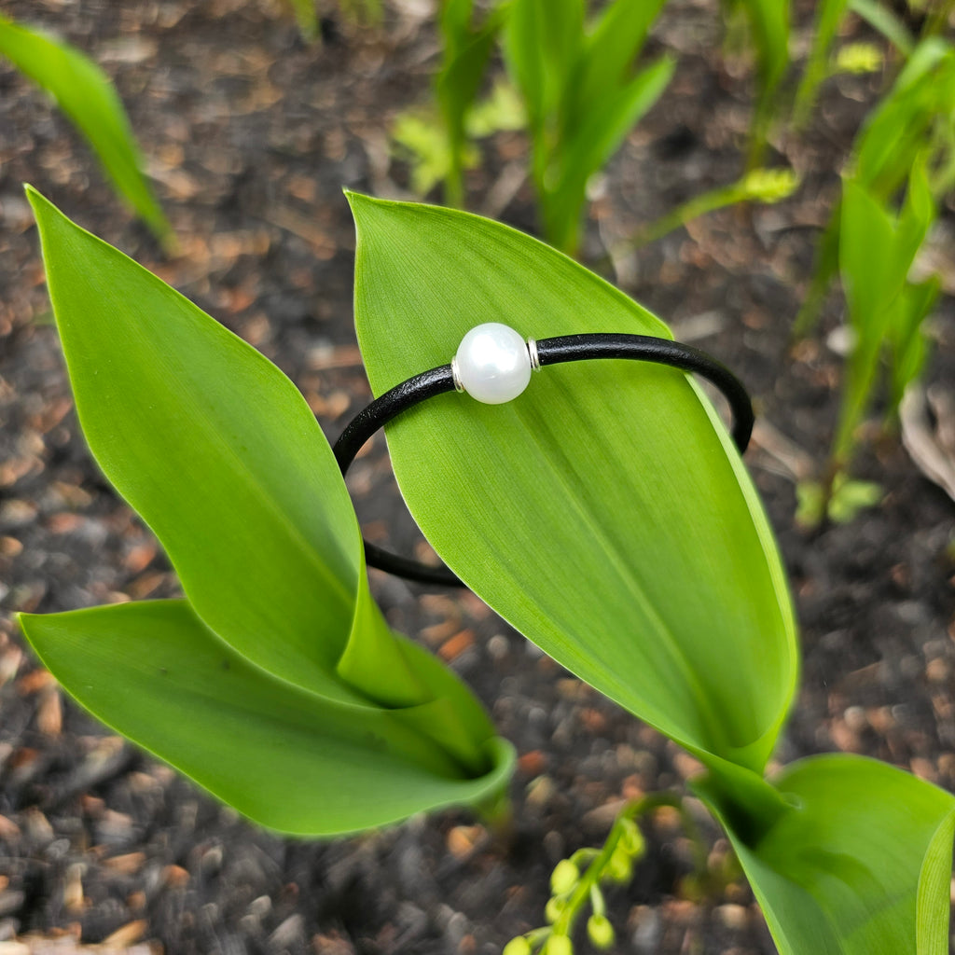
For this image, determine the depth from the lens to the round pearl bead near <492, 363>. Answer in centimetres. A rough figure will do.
17 centimetres

